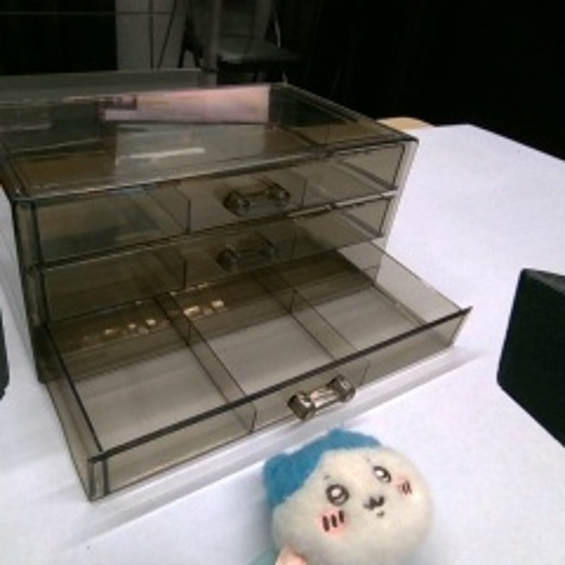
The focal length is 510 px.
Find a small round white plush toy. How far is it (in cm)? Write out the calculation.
Pixel: (349, 497)
Opposite edges: (269, 496), (427, 496)
Size in pixels = 427 - 269 = 158 px
Actual size ≈ 5.9 cm
Distance from the camera = focal length · actual size / size in pixels = 510 · 5.9 / 158 = 19.0 cm
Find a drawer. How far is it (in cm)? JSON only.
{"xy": [180, 370], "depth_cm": 27.1}
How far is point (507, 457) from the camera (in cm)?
24.5
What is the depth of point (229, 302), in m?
0.318
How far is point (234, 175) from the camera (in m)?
0.249
